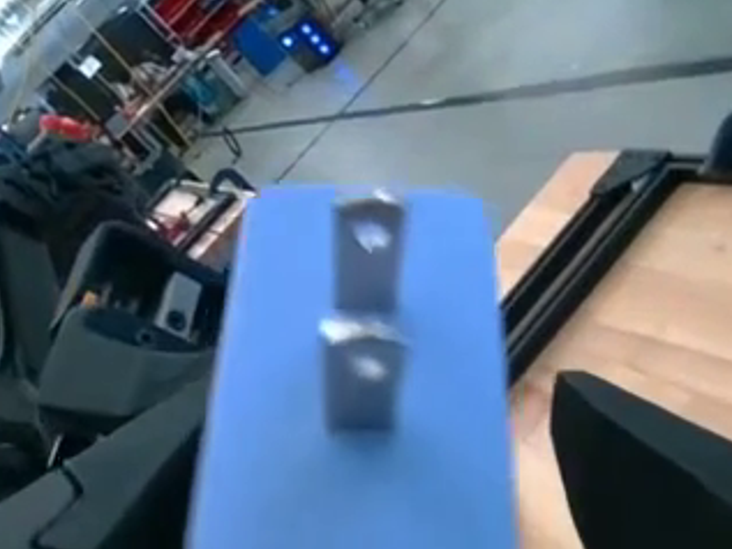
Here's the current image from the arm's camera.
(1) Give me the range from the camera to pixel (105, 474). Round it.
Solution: ~7 cm.
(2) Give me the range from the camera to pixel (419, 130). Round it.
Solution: ~408 cm.
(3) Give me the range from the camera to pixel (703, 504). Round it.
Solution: ~7 cm.
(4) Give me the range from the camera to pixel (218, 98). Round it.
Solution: ~602 cm.
